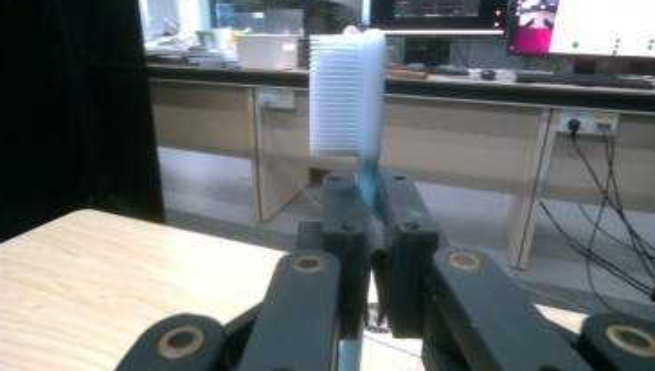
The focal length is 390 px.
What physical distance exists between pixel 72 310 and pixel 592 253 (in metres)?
1.909

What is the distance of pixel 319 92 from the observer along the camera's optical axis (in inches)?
3.96

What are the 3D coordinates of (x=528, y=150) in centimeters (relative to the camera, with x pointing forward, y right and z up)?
(142.8, 73.7, 12.9)

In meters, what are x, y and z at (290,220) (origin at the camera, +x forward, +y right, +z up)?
(1.970, -0.186, -0.176)

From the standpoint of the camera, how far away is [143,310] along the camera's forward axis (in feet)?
1.424

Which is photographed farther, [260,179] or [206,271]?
[260,179]

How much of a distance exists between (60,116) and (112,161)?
0.225 m

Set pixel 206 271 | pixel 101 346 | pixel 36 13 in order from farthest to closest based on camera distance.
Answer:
pixel 36 13, pixel 206 271, pixel 101 346

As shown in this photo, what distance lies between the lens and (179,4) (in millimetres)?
4383

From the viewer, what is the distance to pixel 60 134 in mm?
1366

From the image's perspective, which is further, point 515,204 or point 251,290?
point 515,204

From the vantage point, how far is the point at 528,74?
138.8 cm

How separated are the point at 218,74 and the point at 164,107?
78.4cm

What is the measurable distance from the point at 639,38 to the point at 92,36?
1926 mm

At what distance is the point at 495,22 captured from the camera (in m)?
1.607

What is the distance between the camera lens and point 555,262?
5.384 ft

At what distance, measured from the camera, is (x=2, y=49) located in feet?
3.812

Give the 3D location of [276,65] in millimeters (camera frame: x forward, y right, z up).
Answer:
(1619, -214, 501)

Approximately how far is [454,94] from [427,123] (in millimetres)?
518

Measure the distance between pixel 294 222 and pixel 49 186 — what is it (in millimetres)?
1022

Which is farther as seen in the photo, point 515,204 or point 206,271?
point 515,204

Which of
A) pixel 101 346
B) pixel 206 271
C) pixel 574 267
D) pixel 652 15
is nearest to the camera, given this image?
pixel 101 346

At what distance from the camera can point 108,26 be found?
4.083 feet
